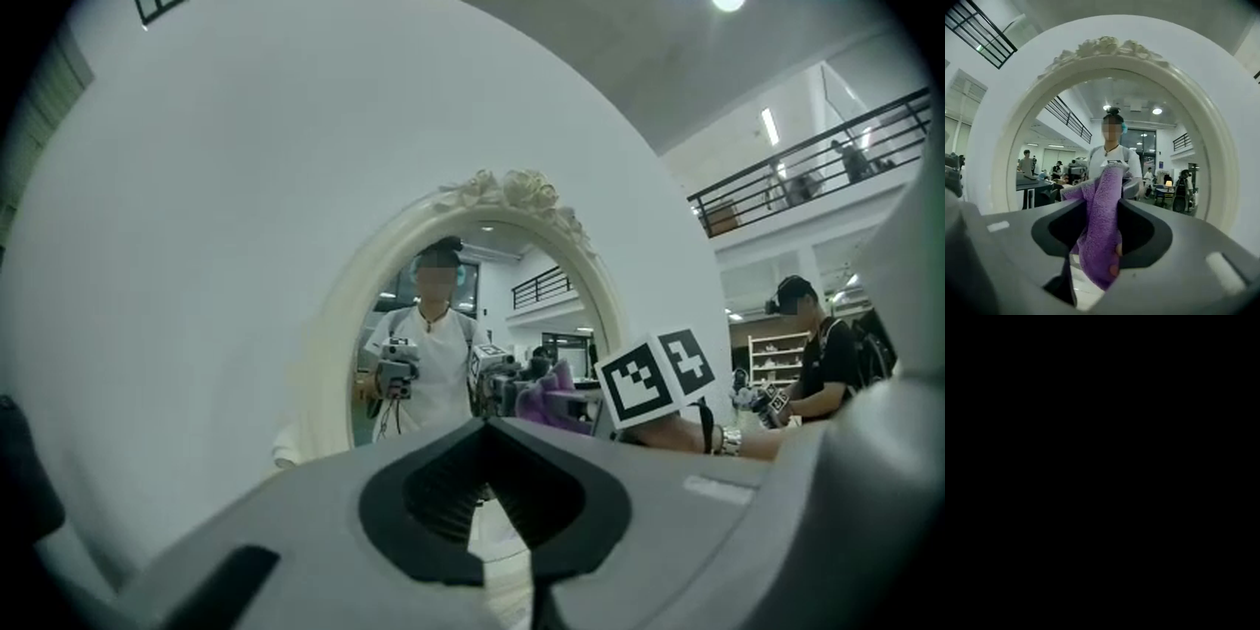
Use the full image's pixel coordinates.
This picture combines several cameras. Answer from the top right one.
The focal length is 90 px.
Which is closer: the point at (1024, 199), the cloth at (1099, 227)?
the cloth at (1099, 227)

So how far away from us is the point at (1105, 237) in this picture?
~8.2 centimetres

In this photo, does the point at (1126, 87) lie less than 500 centimetres from the point the shot was taken from?
yes

Would you say the point at (1172, 128) sits under 800 centimetres away from the camera?
yes

how far apart the cloth at (1099, 227) and the point at (1126, 87)
~489.2 centimetres

Guess how far the point at (1021, 181) is from the lens.
~65.1 centimetres

